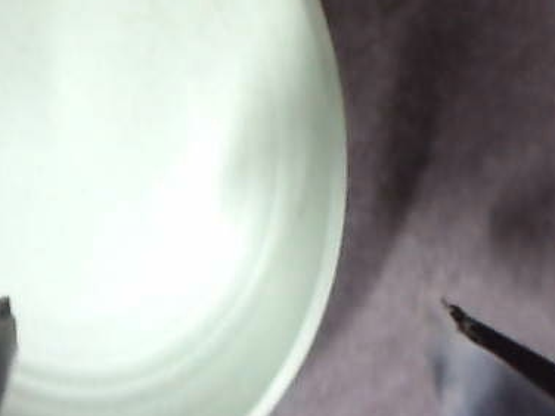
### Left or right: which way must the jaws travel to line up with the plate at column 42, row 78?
left

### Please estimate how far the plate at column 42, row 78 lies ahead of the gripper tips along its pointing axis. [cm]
7.1 cm

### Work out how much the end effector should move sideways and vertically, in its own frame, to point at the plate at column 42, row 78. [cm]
left by 5.1 cm, then up by 3.3 cm

